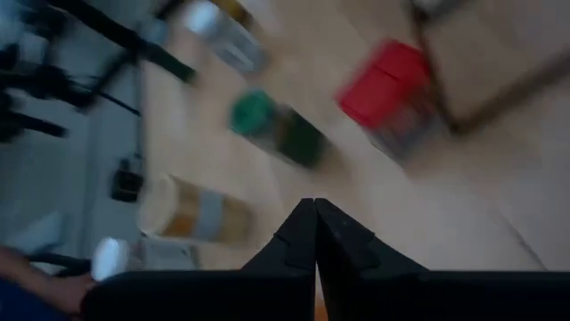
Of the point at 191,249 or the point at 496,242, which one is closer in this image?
the point at 496,242

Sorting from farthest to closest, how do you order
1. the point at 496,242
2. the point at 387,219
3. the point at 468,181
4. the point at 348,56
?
the point at 348,56
the point at 387,219
the point at 468,181
the point at 496,242

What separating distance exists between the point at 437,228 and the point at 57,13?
44.81 inches

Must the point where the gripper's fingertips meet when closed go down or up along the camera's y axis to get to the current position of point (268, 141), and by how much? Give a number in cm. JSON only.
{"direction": "up", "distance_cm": 3.5}

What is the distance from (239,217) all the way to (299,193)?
7.3cm

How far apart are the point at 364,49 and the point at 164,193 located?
0.267 metres

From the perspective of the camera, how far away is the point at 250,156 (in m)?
0.381

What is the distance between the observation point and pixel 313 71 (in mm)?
367

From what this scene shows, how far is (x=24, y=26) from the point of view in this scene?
783 mm

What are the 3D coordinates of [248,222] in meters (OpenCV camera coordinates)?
(-0.046, 0.071, 0.335)

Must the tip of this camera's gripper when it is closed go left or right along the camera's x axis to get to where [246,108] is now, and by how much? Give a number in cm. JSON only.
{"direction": "left", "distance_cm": 4.6}

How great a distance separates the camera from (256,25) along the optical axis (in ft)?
1.566

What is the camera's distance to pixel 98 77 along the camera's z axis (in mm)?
832

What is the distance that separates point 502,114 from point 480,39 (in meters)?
0.079

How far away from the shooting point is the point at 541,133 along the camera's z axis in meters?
0.213

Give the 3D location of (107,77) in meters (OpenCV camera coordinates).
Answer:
(-0.501, -0.232, 0.795)

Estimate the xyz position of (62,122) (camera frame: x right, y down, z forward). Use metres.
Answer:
(-0.673, -0.114, 0.855)

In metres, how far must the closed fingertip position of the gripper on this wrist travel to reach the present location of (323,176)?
0.201

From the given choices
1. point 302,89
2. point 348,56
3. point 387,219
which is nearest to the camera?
point 387,219

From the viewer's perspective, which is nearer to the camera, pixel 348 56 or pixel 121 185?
pixel 348 56

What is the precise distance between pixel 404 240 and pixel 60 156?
39.27 inches

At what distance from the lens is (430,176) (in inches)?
9.73

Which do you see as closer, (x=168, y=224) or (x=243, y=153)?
(x=168, y=224)

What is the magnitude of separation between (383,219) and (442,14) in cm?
21.6

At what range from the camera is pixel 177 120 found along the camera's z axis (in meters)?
0.520

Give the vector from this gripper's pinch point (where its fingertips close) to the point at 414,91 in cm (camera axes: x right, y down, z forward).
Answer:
(7.9, -6.7, 9.3)

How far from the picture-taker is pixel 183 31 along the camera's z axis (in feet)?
2.080
